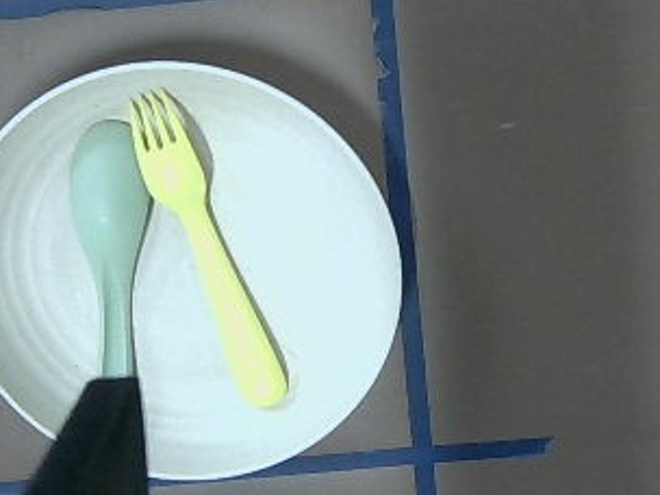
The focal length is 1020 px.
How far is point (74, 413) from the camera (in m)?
0.131
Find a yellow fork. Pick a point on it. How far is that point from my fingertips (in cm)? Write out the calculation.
Where the fingertips would meet: at (446, 399), depth ≈ 15.9 cm
Yellow fork: at (207, 265), depth ≈ 46.0 cm
Ahead = object depth − fingertip depth = 46.0 − 15.9 = 30.1 cm
Right of the fingertips ≈ -8.7 cm
Down from the fingertips ≈ 1.3 cm
Total distance = √(ahead² + right² + down²) = √(30.1² + (-8.7)² + 1.3²) = 31.4 cm
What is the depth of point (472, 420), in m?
0.496
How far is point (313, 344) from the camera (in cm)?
47.9
